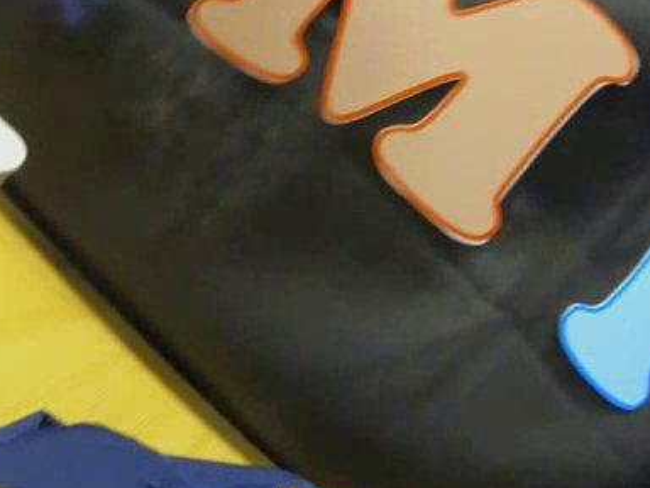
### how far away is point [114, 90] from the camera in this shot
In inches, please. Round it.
Looks like 21 in.

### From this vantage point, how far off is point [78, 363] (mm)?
I'd say 483 mm.

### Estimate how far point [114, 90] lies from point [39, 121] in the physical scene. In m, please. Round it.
approx 0.11 m

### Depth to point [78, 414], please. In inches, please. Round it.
It's roughly 17 in from the lens.

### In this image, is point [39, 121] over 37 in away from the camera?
No

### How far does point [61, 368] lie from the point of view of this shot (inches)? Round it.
Roughly 18 in from the viewpoint.

